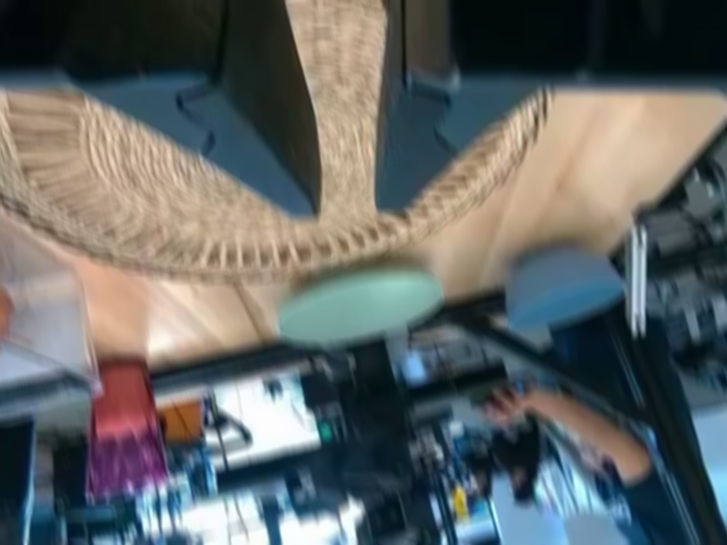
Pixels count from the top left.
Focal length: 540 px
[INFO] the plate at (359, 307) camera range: 66.6 centimetres.
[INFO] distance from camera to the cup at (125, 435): 64.3 centimetres.
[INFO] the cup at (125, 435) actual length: 16.3 centimetres.
